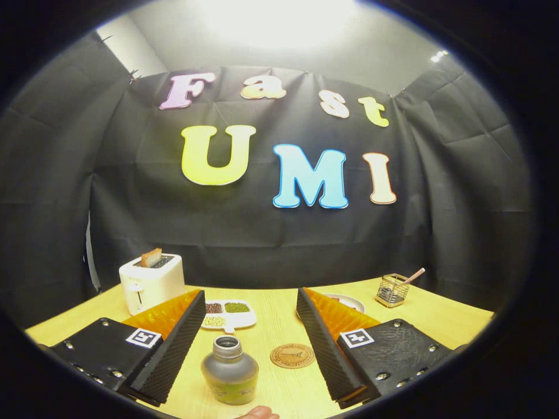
[request] How far is it from the round coaster at pixel (292, 355) over to the white toaster at pixel (151, 283)? No need to be exact.
[reply] 13 in
[request] What is the distance between the camera and the tabletop at pixel (278, 308)? No need to be exact.
[reply] 18 in
[request] How far into the scene is the round coaster at pixel (292, 355), counting from the camera? No need to be exact.
[reply] 10 in
[request] I'd like to know which is nearer the camera: the point at (141, 183) or the white toaster at pixel (151, 283).
[reply] The white toaster at pixel (151, 283)
[request] Please compute the straight-line distance between the tabletop at pixel (278, 308) and the point at (201, 267). No need to be exact.
[reply] 14 in
